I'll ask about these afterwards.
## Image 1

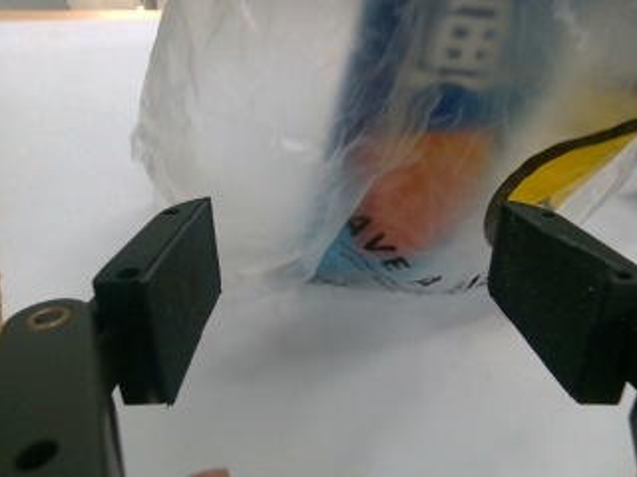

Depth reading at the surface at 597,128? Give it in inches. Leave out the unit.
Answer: 6.8
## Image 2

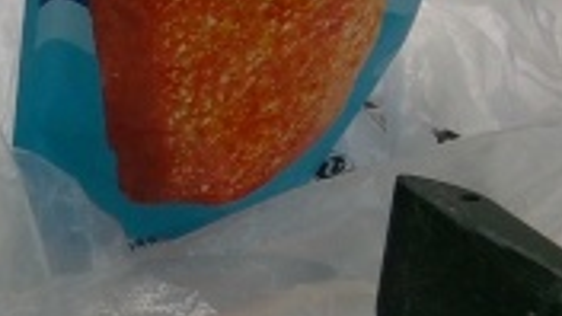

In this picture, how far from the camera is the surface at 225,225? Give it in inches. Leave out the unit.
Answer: 7.9
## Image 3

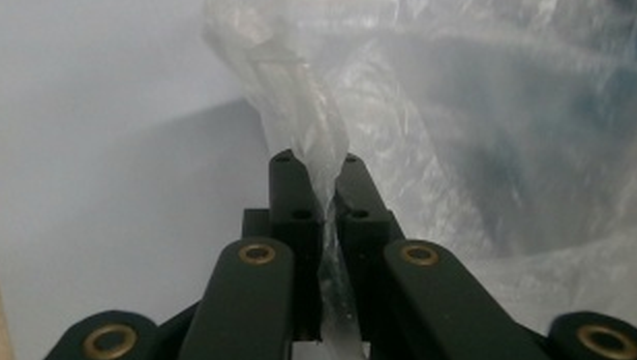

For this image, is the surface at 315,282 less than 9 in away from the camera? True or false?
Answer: true
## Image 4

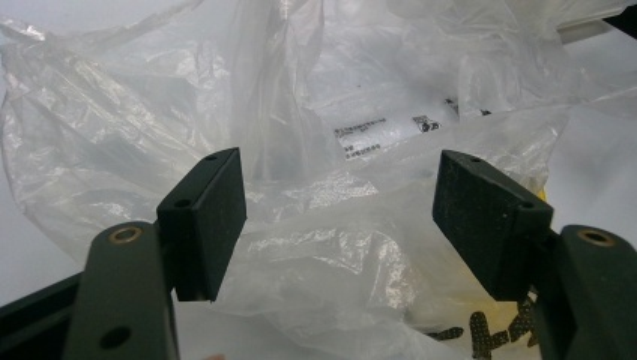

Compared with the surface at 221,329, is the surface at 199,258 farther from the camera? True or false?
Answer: false
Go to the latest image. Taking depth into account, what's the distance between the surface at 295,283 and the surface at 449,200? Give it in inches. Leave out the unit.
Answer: 3.3
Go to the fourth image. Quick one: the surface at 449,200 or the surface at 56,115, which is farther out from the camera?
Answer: surface at 56,115
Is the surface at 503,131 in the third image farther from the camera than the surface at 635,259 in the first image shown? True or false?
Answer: false
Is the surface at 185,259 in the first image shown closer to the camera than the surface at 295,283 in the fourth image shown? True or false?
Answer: true
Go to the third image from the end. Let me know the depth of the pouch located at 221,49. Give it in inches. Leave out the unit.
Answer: 6.0
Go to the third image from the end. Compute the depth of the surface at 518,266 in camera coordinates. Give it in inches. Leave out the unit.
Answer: 3.4
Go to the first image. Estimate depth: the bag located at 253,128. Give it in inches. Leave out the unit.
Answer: 6.3
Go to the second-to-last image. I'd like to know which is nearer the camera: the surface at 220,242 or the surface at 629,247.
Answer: surface at 220,242
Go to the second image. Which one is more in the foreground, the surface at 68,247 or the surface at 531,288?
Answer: surface at 531,288
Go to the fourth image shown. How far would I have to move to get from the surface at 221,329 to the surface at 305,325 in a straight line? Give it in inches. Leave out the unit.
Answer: 1.4
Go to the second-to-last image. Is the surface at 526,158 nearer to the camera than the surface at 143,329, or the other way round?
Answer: surface at 143,329
